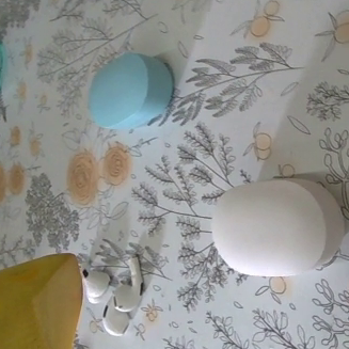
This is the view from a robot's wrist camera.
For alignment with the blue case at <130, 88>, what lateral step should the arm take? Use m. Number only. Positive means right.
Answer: -0.047
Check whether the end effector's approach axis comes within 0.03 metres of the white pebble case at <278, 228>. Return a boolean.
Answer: False
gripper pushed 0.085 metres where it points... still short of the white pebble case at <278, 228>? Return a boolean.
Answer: False
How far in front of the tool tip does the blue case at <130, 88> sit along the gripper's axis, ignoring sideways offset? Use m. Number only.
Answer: 0.158
